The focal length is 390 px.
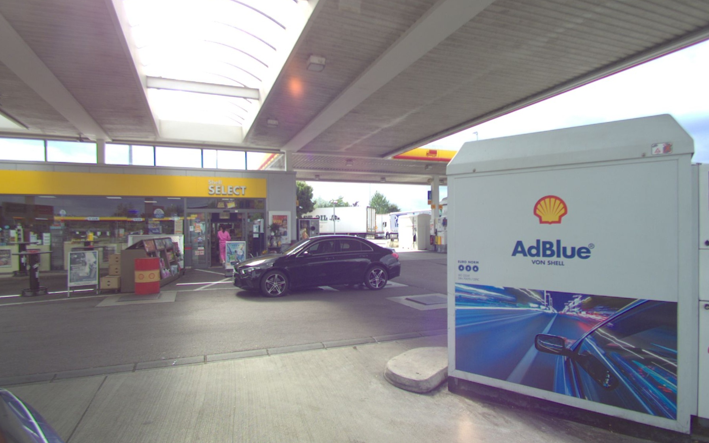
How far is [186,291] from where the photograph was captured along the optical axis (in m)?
10.6

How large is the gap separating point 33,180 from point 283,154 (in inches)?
361

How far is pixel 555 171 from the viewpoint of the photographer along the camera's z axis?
3177mm

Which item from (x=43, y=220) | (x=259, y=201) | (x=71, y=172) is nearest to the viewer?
(x=71, y=172)

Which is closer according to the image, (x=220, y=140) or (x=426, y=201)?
(x=220, y=140)

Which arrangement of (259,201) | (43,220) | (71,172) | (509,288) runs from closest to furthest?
(509,288) → (71,172) → (259,201) → (43,220)

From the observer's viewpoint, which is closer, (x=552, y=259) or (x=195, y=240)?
(x=552, y=259)

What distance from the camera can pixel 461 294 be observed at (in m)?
9.57

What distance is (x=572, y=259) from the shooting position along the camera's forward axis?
3.09 metres

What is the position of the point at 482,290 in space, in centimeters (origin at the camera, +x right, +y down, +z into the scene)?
(332, 174, 1032)

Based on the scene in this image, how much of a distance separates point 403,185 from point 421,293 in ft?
70.4

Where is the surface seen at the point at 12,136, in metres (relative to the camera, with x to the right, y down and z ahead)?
(-12.22, -2.94, 13.87)

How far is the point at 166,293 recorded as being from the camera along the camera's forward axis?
10.2 meters

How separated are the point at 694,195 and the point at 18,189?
1778 centimetres

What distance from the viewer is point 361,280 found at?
33.9 feet

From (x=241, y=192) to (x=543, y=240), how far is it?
1470 cm

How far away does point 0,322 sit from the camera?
7005mm

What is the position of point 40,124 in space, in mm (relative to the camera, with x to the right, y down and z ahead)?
(-10222, -3080, 12684)

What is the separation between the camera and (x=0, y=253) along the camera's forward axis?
13456 millimetres

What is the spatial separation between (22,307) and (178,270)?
15.2 ft

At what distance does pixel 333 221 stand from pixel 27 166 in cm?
3144

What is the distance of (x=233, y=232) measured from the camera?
19524 mm

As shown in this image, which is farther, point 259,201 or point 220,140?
point 259,201
